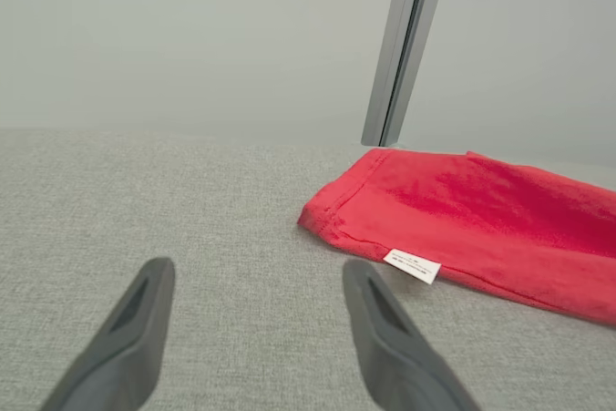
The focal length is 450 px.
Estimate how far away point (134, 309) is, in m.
0.087
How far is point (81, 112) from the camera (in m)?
0.719
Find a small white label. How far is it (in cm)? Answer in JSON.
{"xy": [417, 266], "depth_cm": 23.5}
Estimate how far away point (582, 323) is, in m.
0.228
